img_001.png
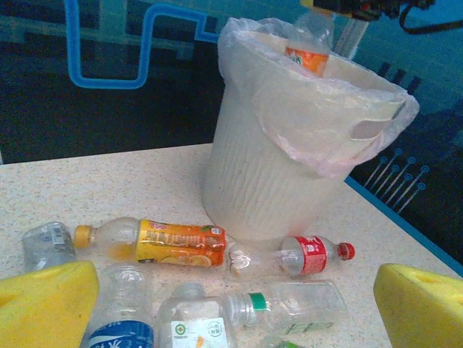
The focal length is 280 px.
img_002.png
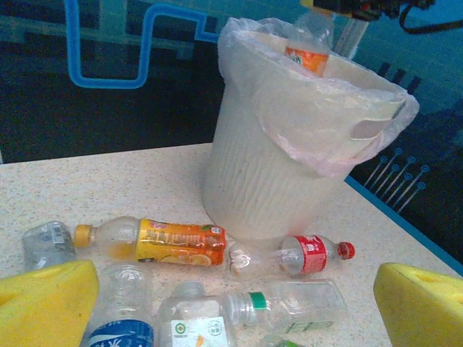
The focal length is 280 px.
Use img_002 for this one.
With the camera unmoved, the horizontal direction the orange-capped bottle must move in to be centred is right.
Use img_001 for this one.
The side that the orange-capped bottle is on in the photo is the left.
